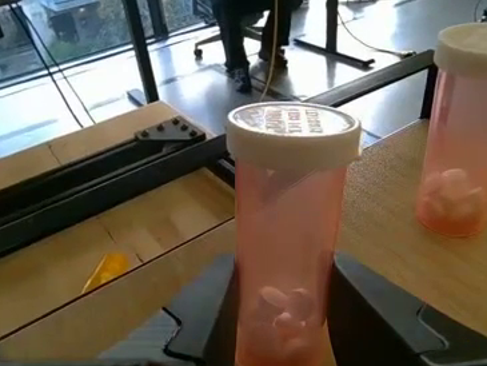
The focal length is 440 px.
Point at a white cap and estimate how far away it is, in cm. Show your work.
Location: (286, 135)
Edge pixels: (227, 136), (359, 136)
Size in pixels = 359 - 227 = 132 px
Physical size ≈ 2.5 cm
Distance = focal length * physical size / size in pixels = 440 * 2.5 / 132 = 8.3 cm
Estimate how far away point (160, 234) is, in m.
0.38
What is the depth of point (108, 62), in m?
3.35
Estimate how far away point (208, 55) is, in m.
3.27
